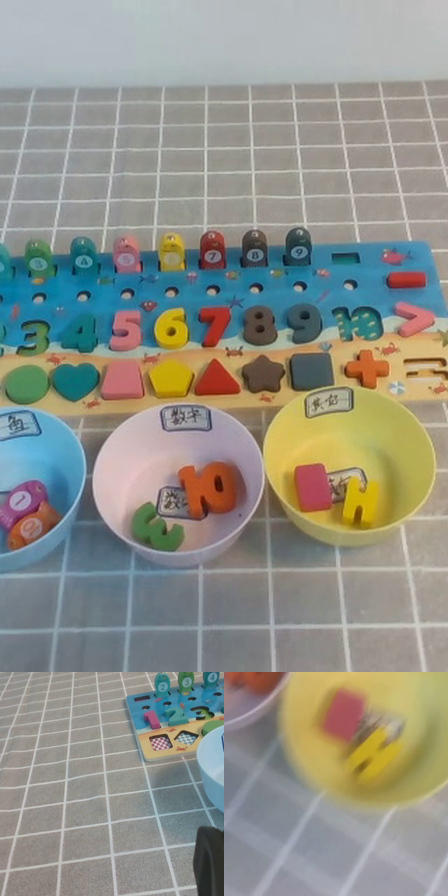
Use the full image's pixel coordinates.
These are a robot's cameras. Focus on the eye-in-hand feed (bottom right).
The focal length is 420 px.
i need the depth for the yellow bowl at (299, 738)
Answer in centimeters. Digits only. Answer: 27.7
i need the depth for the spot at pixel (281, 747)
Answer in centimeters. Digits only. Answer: 30.2
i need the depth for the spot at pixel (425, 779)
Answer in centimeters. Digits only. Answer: 26.9
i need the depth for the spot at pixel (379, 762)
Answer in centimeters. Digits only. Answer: 28.8
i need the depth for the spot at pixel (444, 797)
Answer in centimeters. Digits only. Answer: 29.2
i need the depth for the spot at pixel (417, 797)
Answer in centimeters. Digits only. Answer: 24.9
